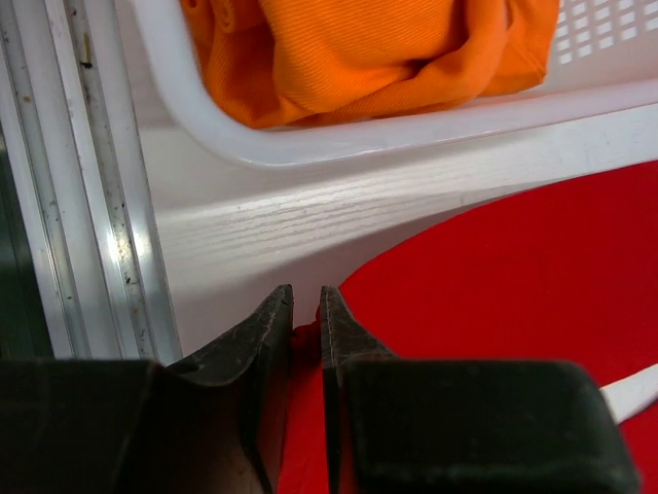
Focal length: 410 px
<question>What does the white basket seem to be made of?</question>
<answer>plastic</answer>
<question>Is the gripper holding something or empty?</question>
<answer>The gripper is holding a piece of red fabric between its jaws.</answer>
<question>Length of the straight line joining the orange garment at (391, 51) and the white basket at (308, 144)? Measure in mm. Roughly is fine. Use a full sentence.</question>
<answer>The segment joining the orange garment at (391, 51) and the white basket at (308, 144) has a length of 49 mm.</answer>
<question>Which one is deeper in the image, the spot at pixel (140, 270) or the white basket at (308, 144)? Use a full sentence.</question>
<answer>Between the spot at pixel (140, 270) and the white basket at (308, 144), the one that lies farther from the camera is the spot at pixel (140, 270).</answer>
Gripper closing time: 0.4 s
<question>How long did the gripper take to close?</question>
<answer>0.4 s</answer>
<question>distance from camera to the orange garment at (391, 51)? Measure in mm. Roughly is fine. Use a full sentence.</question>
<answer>The distance between the camera and the orange garment at (391, 51) comes out to 152 mm.</answer>
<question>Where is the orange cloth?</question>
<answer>in the white basket</answer>
